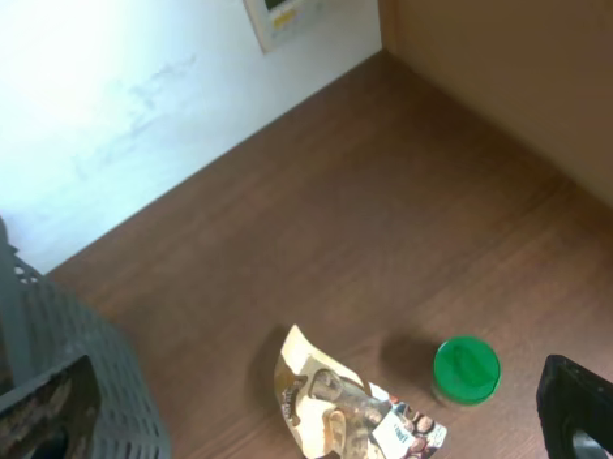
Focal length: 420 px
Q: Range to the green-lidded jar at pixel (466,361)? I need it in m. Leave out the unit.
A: 0.428
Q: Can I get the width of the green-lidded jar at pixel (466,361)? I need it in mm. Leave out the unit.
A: 65
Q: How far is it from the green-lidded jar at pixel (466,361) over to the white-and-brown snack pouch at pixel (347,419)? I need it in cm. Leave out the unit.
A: 14.3
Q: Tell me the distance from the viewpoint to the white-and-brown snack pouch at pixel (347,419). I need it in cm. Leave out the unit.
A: 46.0
